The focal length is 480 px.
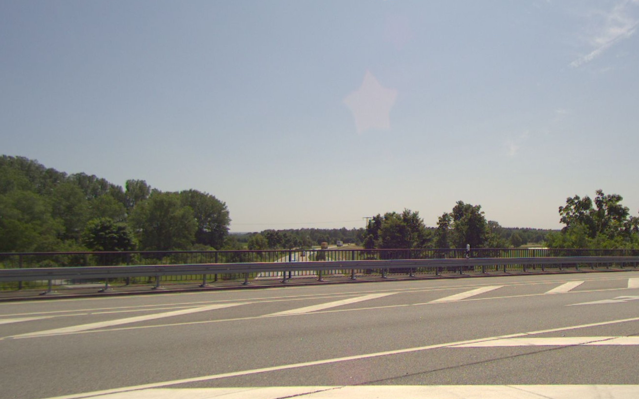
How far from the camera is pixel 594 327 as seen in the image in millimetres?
6798

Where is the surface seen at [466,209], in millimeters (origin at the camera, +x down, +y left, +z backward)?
(1088, -16045, -50819)

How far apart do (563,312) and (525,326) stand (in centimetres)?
187

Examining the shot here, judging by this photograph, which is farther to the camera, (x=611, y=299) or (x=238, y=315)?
(x=611, y=299)

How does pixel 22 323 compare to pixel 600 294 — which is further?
pixel 600 294

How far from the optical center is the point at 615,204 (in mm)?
33655

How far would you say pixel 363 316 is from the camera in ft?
28.1

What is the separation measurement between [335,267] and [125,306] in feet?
30.6

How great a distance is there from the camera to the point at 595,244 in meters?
30.3

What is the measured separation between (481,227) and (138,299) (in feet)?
148

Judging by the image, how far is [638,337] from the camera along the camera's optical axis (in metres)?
6.07

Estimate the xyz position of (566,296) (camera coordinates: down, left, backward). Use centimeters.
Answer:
(223, -598, -1086)

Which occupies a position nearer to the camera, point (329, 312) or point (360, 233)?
point (329, 312)

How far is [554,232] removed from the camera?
33.0 m

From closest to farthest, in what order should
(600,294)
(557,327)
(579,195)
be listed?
(557,327), (600,294), (579,195)

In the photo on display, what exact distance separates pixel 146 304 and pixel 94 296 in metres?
2.84

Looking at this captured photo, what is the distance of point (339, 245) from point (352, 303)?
8.08 m

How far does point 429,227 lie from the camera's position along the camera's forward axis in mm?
47628

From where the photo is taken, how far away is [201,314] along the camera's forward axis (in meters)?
9.26

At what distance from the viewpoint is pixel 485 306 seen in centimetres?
959

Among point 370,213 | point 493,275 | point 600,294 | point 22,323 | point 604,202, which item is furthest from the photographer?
point 370,213

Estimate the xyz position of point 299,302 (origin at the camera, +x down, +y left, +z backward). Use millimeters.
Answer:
(2212, 429, -10751)

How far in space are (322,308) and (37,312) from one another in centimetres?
542
